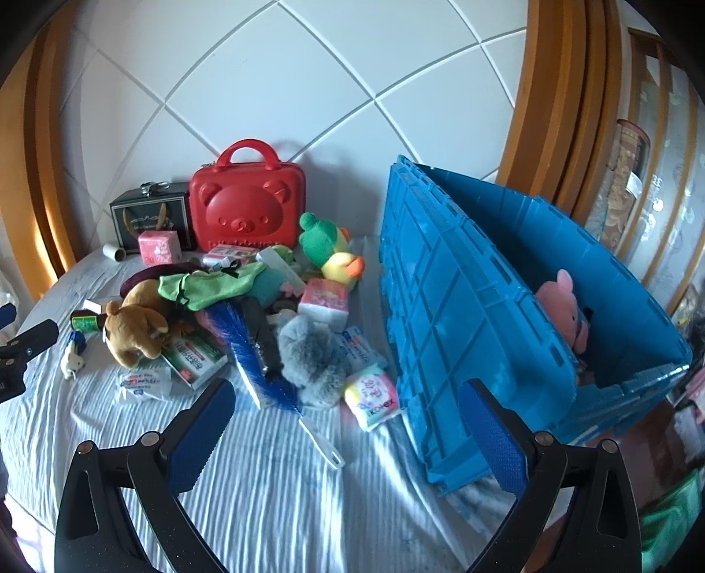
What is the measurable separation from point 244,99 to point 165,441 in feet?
2.526

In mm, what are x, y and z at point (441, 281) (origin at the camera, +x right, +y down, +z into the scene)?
(86, -18, 239)

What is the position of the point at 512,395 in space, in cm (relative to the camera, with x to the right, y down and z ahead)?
(9.1, 5.1, 12.4)

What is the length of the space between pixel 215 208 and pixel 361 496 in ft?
2.096

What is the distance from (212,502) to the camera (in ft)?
0.811

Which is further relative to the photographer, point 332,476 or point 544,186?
point 544,186

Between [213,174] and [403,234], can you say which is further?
[213,174]

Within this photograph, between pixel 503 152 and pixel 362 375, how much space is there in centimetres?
78.9

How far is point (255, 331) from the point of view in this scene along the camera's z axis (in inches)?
15.60

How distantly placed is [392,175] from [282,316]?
1.127ft

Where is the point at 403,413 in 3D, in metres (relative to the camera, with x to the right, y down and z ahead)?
(0.082, 0.163, 0.372)

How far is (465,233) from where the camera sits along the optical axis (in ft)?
0.742

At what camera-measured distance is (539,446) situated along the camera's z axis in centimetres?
6.1

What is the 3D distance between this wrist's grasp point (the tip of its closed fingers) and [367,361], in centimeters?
32.4

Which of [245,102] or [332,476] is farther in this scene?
[245,102]

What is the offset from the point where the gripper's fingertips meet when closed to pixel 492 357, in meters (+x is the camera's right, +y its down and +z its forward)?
(0.089, -0.002, 0.021)

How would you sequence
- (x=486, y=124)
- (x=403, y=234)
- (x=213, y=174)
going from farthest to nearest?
(x=486, y=124) > (x=213, y=174) > (x=403, y=234)

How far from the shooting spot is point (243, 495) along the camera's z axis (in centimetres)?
26.7

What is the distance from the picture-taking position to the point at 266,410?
37.4 centimetres

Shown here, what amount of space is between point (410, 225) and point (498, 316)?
0.752 ft

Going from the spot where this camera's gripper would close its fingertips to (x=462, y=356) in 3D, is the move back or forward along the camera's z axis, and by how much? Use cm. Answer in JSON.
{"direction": "forward", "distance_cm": 6.0}

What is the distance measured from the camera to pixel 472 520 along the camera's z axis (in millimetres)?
251

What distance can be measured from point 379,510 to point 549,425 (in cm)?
27.1

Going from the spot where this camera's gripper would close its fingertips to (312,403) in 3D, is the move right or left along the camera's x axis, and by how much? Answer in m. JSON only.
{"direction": "left", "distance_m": 0.050}

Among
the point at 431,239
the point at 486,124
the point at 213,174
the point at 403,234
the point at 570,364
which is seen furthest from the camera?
the point at 486,124

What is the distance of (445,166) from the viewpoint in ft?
2.424

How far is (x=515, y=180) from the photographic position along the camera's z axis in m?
0.671
